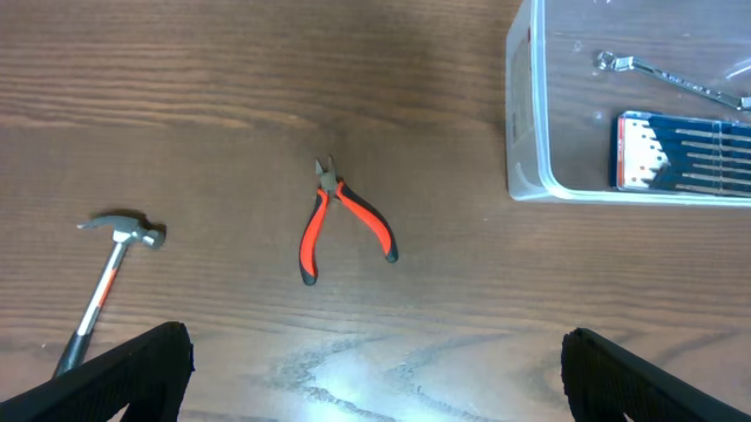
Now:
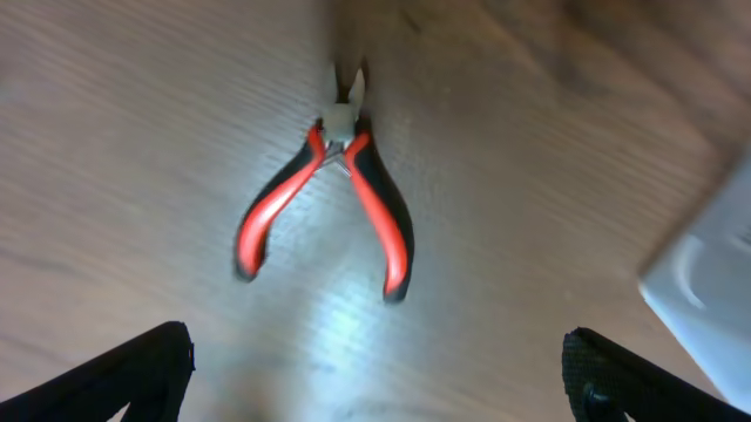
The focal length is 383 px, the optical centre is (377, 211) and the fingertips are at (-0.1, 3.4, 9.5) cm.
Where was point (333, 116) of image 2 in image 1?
[324, 180]
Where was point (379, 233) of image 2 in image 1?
[369, 226]
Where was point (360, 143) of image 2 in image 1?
[341, 185]
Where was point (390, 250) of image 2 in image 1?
[378, 232]
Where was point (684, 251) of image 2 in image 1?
[516, 168]
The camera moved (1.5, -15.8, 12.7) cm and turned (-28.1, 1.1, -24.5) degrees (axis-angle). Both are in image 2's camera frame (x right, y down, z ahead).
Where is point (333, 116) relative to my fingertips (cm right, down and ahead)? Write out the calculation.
Same point in image 1: (324, 180)
Lens distortion: small
Corrected for the turn = (324, 180) rotated by (28.1, -1.1, 24.5) degrees = (372, -56)
Disparity in y = -56 − 116 = -172 px
Pixels from centre = -56 − 211 = -267 px
Depth = (focal length × move down − pixels from centre × move ahead) ÷ disparity = (383 × (-15.8) − (-267) × 12.7) ÷ (-172) = (-6051.4 − (-3390.9)) ÷ (-172) = -2660.5 ÷ (-172) = 15.5 cm
Right of the camera = (x − centre x) × depth ÷ focal length = (333 − 377) × 15.5 ÷ 383 = -1.8 cm
Down from the camera = (y − centre y) × depth ÷ focal length = (116 − 211) × 15.5 ÷ 383 = -3.8 cm
From the fingertips = (right, down, depth) − fingertips = (-1.8, -3.8, 15.5) − (-0.1, 3.4, 9.5) = (-1.7, -7.2, 6.0) cm
If I closed now, would that point be between the fingertips? no
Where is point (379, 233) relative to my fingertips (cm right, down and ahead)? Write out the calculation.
Same point in image 1: (369, 226)
Lens distortion: small
Corrected for the turn = (369, 226) rotated by (28.1, -1.1, 24.5) degrees = (398, 25)
Disparity in y = 25 − 233 = -208 px
Pixels from centre = 25 − 211 = -186 px
Depth = (focal length × move down − pixels from centre × move ahead) ÷ disparity = (383 × (-15.8) − (-186) × 12.7) ÷ (-208) = (-6051.4 − (-2362.2)) ÷ (-208) = -3689.2 ÷ (-208) = 17.7 cm
Right of the camera = (x − centre x) × depth ÷ focal length = (379 − 377) × 17.7 ÷ 383 = 0.1 cm
Down from the camera = (y − centre y) × depth ÷ focal length = (233 − 211) × 17.7 ÷ 383 = 1.0 cm
From the fingertips = (right, down, depth) − fingertips = (0.1, 1.0, 17.7) − (-0.1, 3.4, 9.5) = (0.2, -2.4, 8.2) cm
If I closed now, would that point be between the fingertips? no
